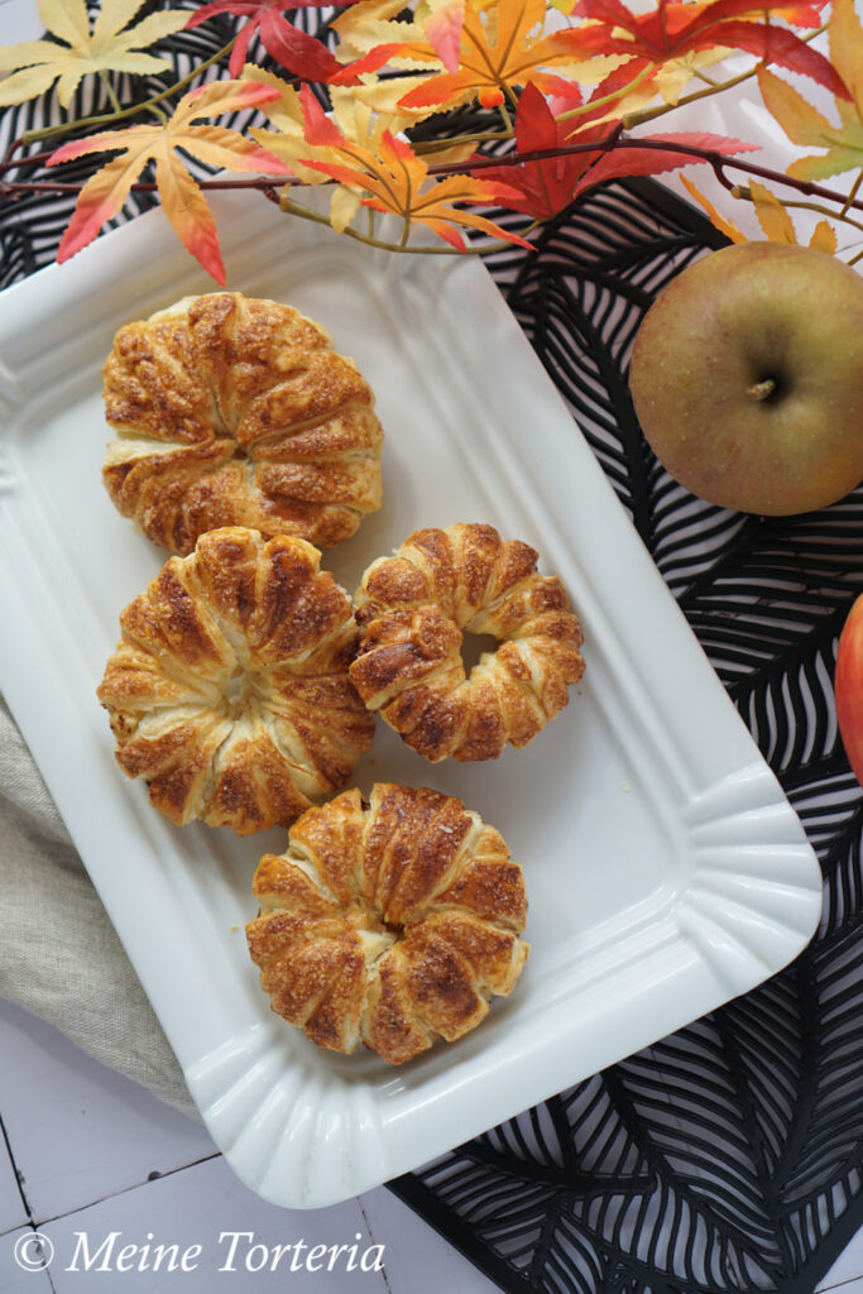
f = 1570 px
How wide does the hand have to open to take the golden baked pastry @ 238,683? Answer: 0.086m
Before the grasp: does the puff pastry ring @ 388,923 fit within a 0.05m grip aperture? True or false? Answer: False
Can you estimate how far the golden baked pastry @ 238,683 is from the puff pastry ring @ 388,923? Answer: 0.084m
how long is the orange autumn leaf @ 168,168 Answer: 0.077m
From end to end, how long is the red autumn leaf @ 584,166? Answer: 0.081m
